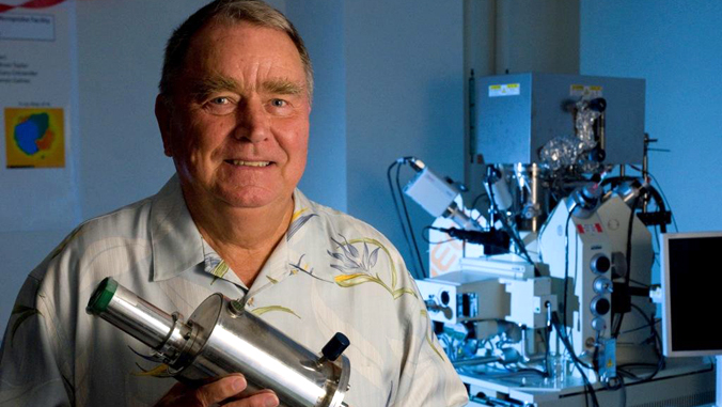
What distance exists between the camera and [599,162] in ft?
9.61

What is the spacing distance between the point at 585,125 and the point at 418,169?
23.1 inches

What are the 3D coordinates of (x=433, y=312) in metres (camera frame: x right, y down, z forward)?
(0.23, 0.34, 2.73)

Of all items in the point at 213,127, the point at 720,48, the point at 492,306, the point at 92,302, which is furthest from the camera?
the point at 720,48

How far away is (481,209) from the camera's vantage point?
3.58m

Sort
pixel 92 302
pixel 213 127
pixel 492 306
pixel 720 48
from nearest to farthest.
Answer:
pixel 92 302
pixel 213 127
pixel 492 306
pixel 720 48

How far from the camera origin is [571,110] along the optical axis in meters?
2.97

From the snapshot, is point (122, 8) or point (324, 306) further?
point (122, 8)

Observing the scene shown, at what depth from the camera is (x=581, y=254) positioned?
2686 mm

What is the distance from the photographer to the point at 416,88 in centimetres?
337

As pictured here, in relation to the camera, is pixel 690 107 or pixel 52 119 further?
pixel 690 107

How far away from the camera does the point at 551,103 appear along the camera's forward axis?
2941mm

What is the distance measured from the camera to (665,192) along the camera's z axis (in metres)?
3.63

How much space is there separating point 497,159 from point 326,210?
5.73 ft

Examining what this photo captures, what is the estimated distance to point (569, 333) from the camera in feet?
8.93

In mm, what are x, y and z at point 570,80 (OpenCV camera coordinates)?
(717, -420, 2982)

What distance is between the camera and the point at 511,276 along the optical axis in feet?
9.05

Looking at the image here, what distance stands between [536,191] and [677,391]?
80 cm

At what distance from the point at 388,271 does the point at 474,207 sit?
7.46 feet

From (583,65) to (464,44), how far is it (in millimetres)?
717

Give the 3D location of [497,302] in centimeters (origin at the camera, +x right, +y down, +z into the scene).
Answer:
(43, 31, 276)

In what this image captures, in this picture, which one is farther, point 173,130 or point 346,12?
point 346,12

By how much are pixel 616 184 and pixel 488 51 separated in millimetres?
951
